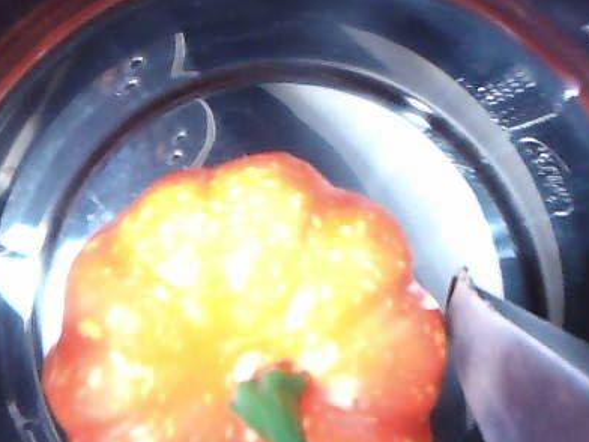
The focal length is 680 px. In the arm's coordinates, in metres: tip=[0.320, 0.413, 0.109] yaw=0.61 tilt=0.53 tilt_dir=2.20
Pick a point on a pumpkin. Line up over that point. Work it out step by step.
Pumpkin: at (247, 331)
Where the gripper would land: (212, 294)
Error right in the image ~ 0.005 m
Error up in the image ~ -0.006 m
Image right, in the arm's axes = (cos(yaw), sin(yaw)) = (cos(0.61), sin(0.61)) = (0.820, 0.573)
Image up, in the arm's axes = (-sin(yaw), cos(yaw)) = (-0.573, 0.820)
Move = error right * image right + error up * image up = 0.005 * (0.820, 0.573) + (-0.006) * (-0.573, 0.820) = (0.008, -0.002) m
New position = tip + move = (0.320, 0.413) + (0.008, -0.002) = (0.328, 0.411) m
Distance to move = sqrt(0.008**2 + (-0.002)**2) = 0.008 m
Lined up already (within 0.02 m)? 0.008 < 0.02, so yes
